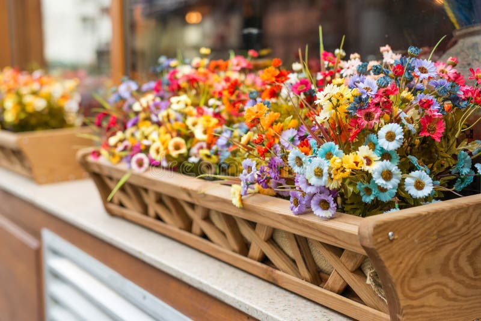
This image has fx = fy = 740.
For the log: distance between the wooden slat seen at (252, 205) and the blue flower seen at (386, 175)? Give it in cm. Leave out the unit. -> 25.4
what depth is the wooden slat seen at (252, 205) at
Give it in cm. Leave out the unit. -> 119.0
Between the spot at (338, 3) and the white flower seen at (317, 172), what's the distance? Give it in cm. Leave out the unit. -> 62.4
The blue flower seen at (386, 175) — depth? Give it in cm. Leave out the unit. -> 102.0
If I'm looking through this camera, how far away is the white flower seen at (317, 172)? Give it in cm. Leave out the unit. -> 105.1
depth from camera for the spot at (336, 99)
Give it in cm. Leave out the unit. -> 107.4
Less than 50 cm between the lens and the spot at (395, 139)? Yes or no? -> no
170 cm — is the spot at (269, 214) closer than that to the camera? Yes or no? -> yes
